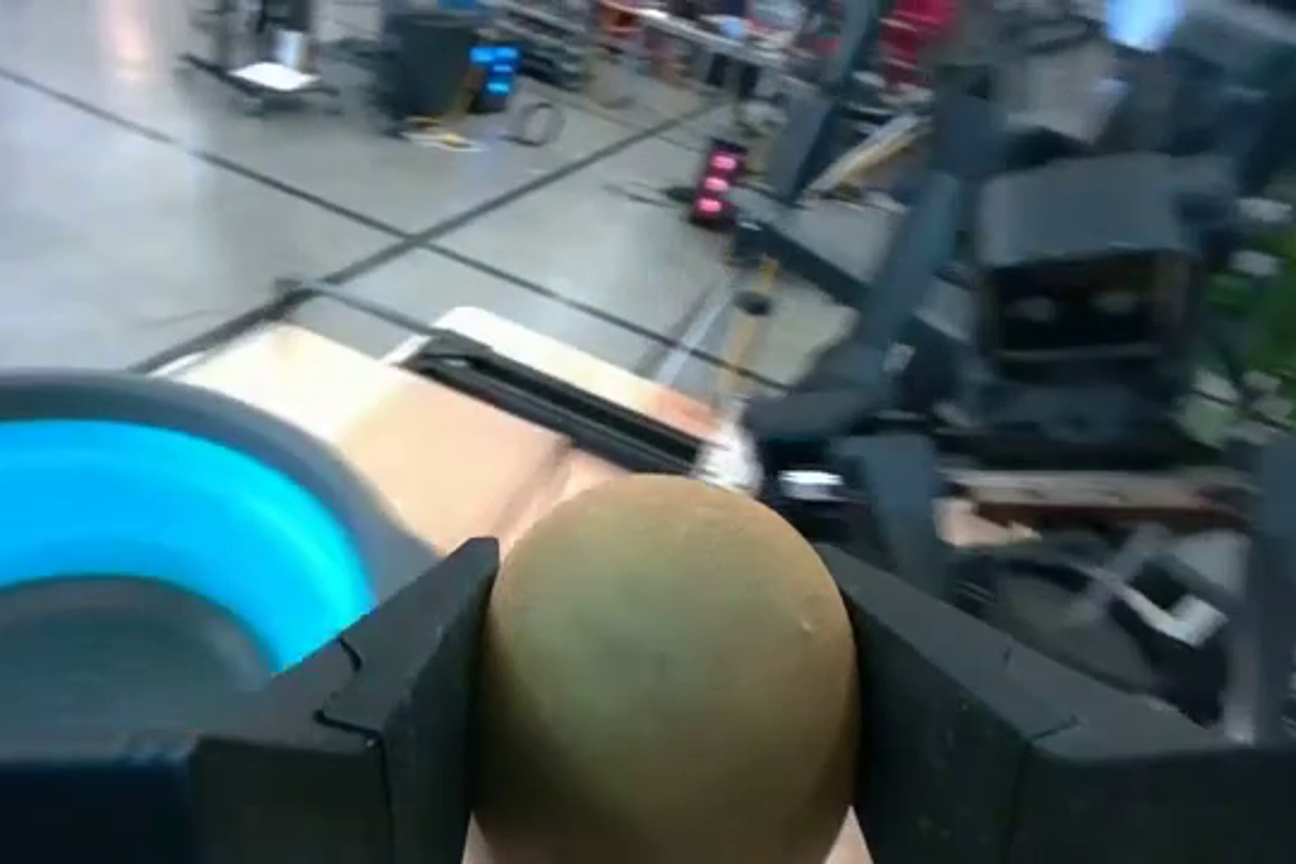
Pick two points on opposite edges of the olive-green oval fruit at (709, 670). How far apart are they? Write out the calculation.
True span ≈ 3.9 cm
Opposite edges: (481, 670), (855, 670)
Span in the image = 855 - 481 = 374 px
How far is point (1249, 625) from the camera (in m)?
0.173
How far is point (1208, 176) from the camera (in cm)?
19.3
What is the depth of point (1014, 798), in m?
0.060
